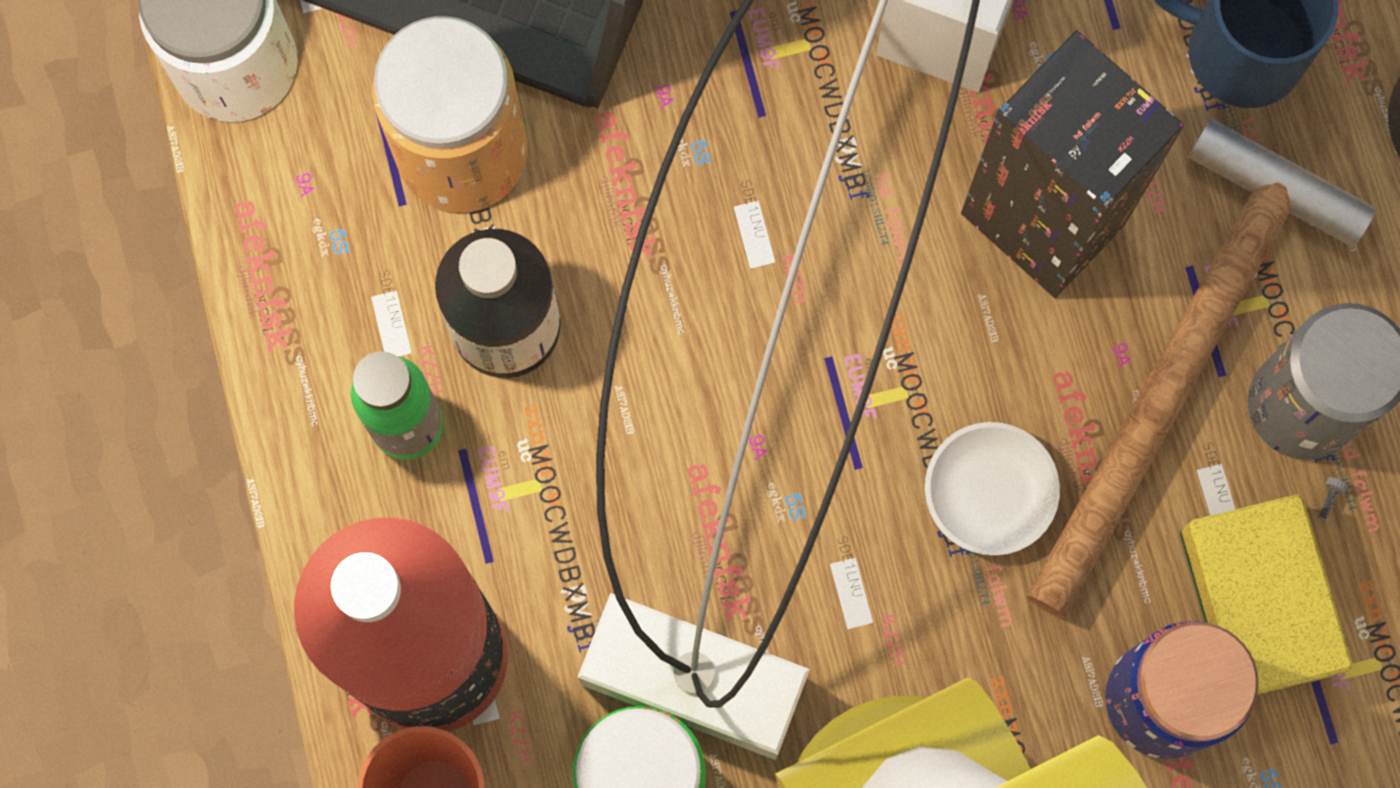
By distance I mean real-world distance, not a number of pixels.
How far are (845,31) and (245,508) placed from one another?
83.1cm

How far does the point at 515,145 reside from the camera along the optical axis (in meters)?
1.512

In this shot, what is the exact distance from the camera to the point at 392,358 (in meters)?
1.422

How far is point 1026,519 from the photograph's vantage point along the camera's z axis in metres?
1.526

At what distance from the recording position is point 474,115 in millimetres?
1438

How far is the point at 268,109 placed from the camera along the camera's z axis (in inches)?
61.93

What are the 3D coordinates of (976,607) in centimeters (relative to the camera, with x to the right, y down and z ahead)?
(15.9, 12.3, 152.1)

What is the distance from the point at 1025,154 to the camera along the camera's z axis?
4.573ft

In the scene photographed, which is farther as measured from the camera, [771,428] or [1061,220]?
[771,428]

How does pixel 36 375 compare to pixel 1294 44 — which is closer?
pixel 1294 44

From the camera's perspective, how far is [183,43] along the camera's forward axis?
146.7cm

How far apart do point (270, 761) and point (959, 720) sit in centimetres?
94.0

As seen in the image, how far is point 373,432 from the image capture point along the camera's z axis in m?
1.471

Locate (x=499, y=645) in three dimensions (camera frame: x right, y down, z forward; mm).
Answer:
(-110, 138, 1450)

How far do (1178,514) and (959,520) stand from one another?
5.02 inches

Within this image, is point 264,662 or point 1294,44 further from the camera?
point 264,662

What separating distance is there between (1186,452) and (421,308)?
45.5 cm
